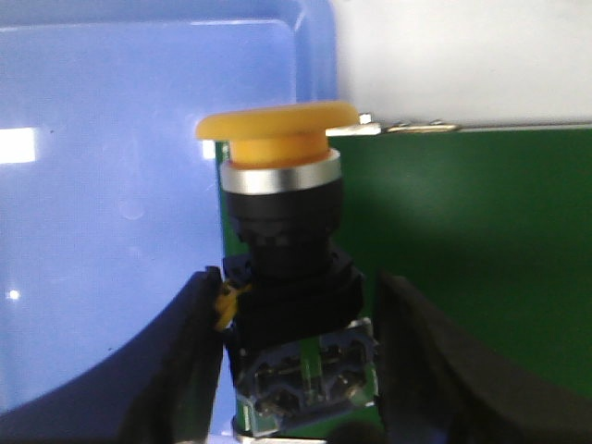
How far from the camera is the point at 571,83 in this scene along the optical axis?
24.4cm

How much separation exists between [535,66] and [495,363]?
0.216m

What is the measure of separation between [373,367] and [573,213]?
0.131 m

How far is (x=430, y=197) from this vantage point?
0.665 feet

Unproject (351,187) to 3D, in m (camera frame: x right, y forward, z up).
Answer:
(0.025, 0.206, 0.006)

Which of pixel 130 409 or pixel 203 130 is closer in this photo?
pixel 130 409

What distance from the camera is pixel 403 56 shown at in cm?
25.3

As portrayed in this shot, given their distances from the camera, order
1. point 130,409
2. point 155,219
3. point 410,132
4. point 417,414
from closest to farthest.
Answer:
point 130,409
point 417,414
point 410,132
point 155,219

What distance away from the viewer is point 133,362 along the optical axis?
0.078 meters

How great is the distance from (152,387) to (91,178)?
0.812 ft

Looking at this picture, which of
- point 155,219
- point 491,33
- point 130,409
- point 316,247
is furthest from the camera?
point 155,219

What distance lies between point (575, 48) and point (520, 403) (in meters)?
0.236

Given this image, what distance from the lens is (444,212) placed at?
20.3 centimetres

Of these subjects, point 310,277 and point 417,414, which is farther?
point 310,277

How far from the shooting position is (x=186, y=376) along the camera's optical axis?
8.4cm

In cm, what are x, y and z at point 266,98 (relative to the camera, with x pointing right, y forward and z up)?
(-1.8, 26.6, 6.0)

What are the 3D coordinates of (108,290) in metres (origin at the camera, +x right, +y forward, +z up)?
(-0.124, 0.300, -0.059)

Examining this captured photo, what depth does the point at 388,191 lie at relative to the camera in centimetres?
20.4

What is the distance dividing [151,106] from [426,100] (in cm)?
16.2

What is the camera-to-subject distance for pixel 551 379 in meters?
0.209

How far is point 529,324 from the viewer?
0.679 feet

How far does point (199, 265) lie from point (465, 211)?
0.166 meters

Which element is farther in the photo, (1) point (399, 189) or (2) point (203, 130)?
(1) point (399, 189)
